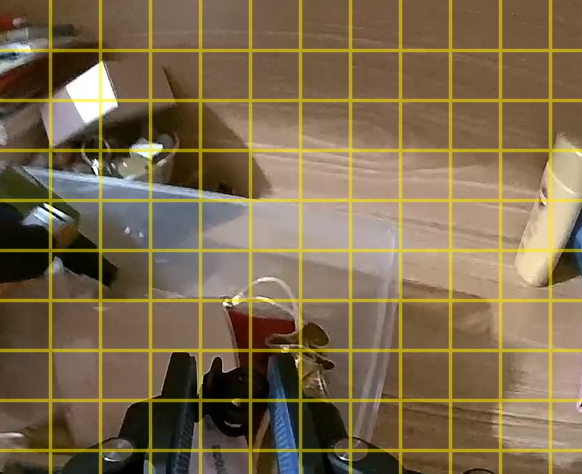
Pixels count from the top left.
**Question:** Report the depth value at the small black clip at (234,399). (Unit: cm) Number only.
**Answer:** 11.0

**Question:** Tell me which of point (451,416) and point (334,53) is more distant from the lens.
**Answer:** point (334,53)

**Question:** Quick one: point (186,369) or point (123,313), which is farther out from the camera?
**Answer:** point (123,313)

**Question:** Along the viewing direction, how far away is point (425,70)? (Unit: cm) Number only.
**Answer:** 26.1

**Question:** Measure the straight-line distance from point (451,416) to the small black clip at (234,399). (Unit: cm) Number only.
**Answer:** 13.4

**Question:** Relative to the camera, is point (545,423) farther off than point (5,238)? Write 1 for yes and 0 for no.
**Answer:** 1

